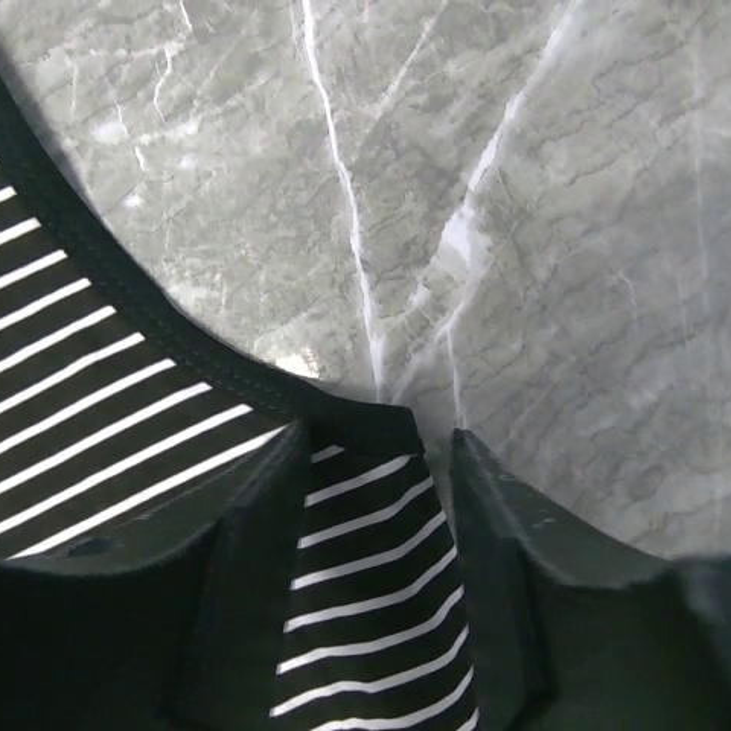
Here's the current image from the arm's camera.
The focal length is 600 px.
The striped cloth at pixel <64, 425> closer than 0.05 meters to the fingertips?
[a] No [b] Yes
a

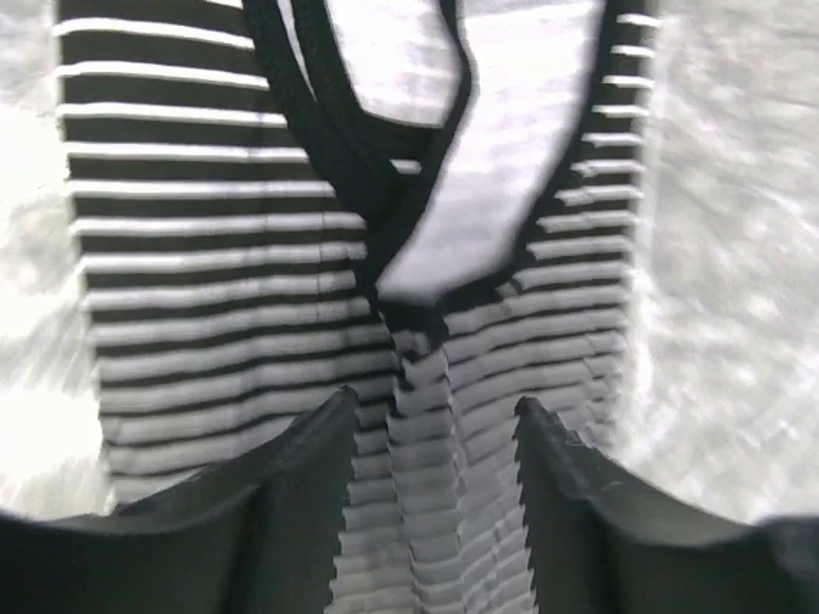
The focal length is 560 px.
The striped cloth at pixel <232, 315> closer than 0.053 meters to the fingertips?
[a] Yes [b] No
b

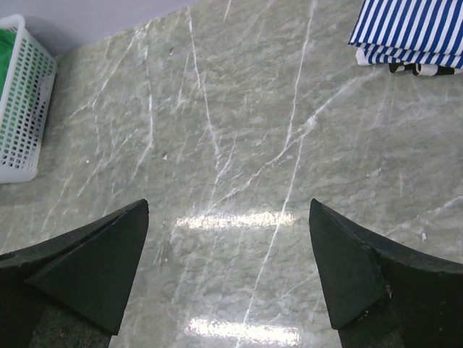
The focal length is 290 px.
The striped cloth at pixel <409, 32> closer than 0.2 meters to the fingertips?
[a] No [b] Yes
a

